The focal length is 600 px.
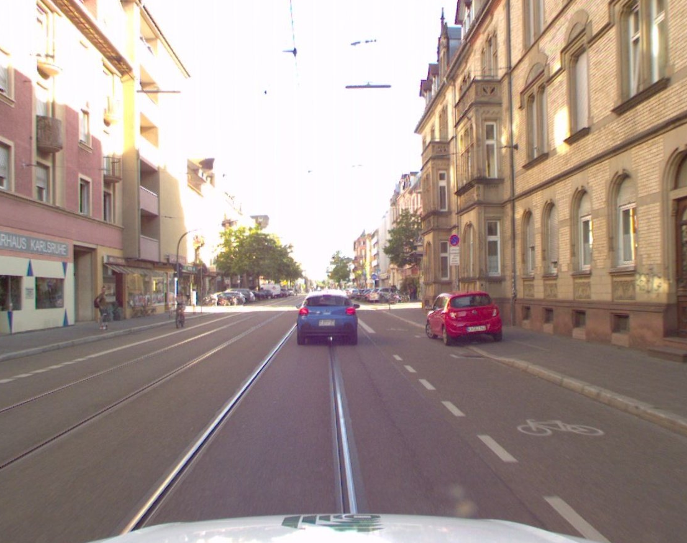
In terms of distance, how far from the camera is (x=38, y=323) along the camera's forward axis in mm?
22665

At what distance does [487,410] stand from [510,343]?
8791 millimetres

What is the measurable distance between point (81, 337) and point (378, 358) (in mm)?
12037

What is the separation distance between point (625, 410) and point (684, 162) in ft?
21.9

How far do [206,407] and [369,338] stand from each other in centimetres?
1101

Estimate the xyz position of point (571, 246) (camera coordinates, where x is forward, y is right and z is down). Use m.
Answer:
(17.06, 6.32, -0.67)

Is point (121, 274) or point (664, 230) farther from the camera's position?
point (121, 274)

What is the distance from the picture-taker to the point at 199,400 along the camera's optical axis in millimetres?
8216

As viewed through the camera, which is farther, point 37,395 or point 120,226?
point 120,226

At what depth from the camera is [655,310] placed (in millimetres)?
12673

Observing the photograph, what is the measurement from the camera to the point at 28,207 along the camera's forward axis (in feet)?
72.6

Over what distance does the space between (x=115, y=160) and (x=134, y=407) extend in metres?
26.9

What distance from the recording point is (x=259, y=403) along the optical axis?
8.02 metres

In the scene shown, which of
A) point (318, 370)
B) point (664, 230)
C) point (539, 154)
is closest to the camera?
point (318, 370)

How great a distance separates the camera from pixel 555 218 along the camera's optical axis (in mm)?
18832

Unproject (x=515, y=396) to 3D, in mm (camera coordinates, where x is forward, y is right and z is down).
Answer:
(8737, 2464, 1778)

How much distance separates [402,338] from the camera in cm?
1884

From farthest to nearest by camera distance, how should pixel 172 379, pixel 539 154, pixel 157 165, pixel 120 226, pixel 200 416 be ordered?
pixel 157 165, pixel 120 226, pixel 539 154, pixel 172 379, pixel 200 416

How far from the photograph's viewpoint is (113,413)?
751cm

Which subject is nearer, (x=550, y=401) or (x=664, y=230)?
(x=550, y=401)

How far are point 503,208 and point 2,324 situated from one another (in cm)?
1855

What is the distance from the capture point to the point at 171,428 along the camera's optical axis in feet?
21.7

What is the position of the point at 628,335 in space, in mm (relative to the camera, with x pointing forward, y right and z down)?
(13751, 6370, 1439)
